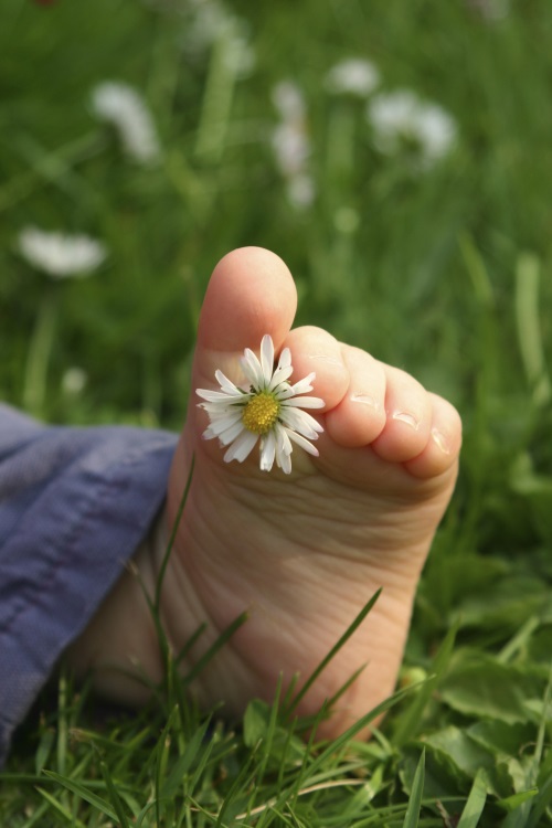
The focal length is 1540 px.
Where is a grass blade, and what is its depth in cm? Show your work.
Location: (331, 654)
Opposite edges: (285, 715), (380, 588)
Span in the image = √((380 - 285)² + (715 - 588)²) = 159 px
Actual span ≈ 3.4 cm
Depth = focal length · actual span / span in the image = 1540 · 3.4 / 159 = 32.9 cm
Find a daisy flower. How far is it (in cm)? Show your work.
Location: (263, 410)
Opposite edges: (240, 360), (290, 470)
Span in the image = √((290 - 240)² + (470 - 360)²) = 121 px
Actual span ≈ 2.6 cm
Depth = focal length · actual span / span in the image = 1540 · 2.6 / 121 = 33.1 cm
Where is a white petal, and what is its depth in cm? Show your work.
Location: (267, 359)
Opposite edges: (267, 333), (267, 386)
Span in the image = 386 - 333 = 53 px
Actual span ≈ 1.1 cm
Depth = focal length · actual span / span in the image = 1540 · 1.1 / 53 = 32.0 cm
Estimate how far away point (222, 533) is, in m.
0.355
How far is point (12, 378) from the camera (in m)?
0.509
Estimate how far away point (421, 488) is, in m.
0.342
